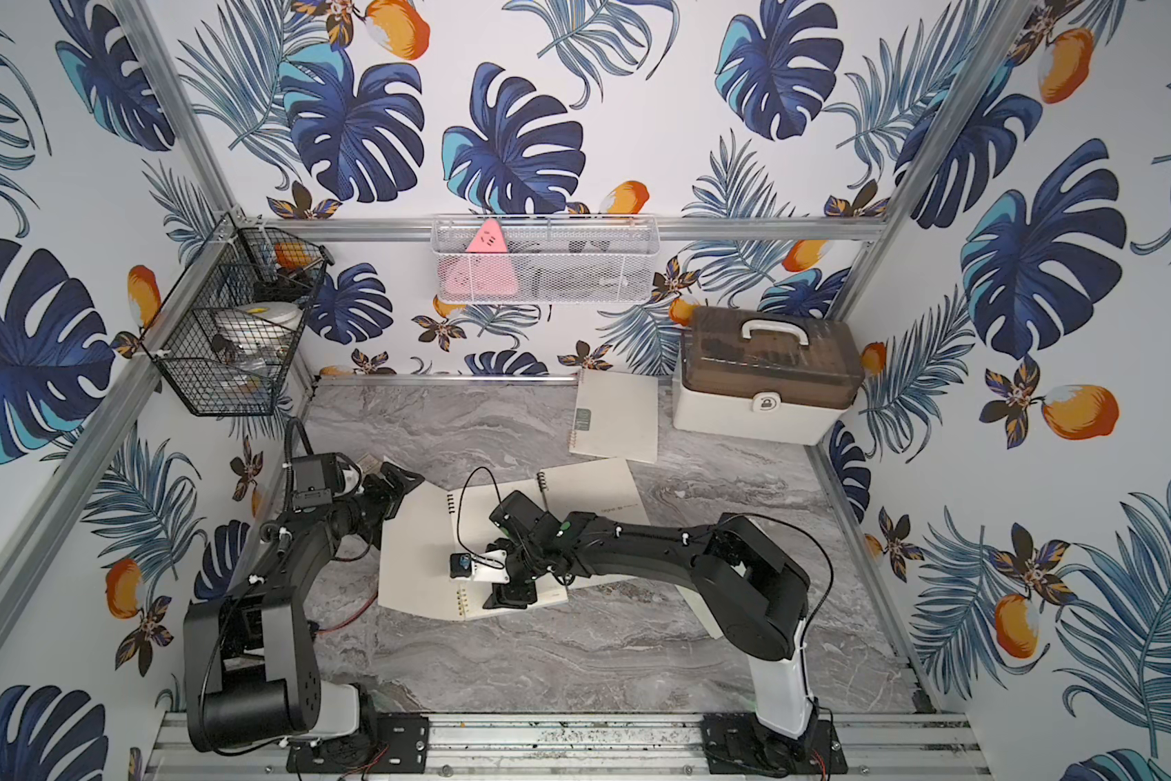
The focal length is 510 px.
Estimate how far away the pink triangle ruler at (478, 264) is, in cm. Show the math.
True span ≈ 11.4 cm
Edges: (478, 230), (478, 297)
Span in the image = 297 - 230 = 67 px
Depth = focal length * true span / span in the image = 510 * 11.4 / 67 = 86.8 cm
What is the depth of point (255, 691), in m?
0.439
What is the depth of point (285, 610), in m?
0.450
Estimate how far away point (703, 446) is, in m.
1.124
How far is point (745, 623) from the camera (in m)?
0.499
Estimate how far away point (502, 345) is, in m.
1.207
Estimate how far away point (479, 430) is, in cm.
114.4
